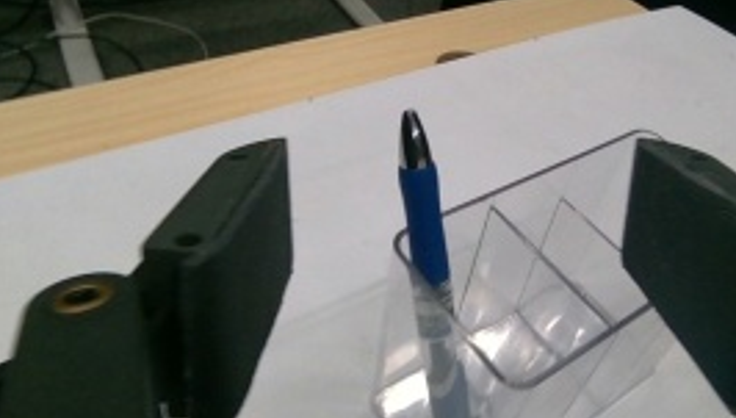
i need the depth for the point at (x=576, y=45)
=> 0.474 meters.
What's the z-distance of the point at (x=690, y=45) from the camera?
=> 0.492 meters.
Tell me the distance from the camera to the point at (x=424, y=261).
=> 0.184 meters.
Does the point at (x=56, y=65) sit beyond the 1 meter mark from the camera?
=> Yes.
